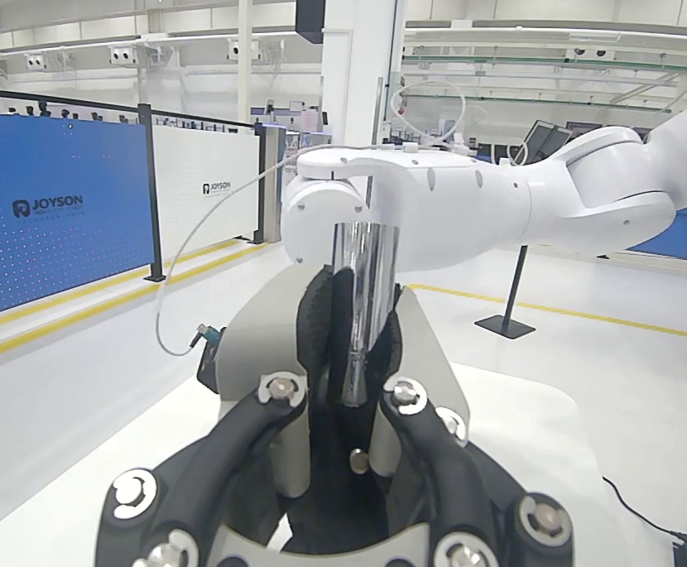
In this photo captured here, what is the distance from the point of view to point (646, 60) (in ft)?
18.395

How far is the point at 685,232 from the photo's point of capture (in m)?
4.608

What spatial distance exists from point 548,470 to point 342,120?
5.031 meters

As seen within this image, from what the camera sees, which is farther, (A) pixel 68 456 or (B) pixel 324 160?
(A) pixel 68 456

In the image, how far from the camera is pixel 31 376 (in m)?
1.592

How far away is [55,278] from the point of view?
211.5 cm

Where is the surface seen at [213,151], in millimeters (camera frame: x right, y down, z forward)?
(-1077, -1102, 3265)

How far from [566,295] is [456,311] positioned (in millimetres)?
1174

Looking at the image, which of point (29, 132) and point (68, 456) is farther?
point (29, 132)

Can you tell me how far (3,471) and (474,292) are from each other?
302.9cm

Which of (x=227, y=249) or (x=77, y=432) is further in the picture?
(x=227, y=249)

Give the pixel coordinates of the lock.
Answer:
(361,301)

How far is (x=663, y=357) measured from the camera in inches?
91.86

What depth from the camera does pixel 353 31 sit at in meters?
4.614

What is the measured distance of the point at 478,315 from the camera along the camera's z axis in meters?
2.768

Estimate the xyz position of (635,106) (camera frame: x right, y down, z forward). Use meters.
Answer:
(4.214, -2.558, 5.814)

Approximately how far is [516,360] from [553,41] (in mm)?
5532

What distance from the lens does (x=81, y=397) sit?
148.2cm
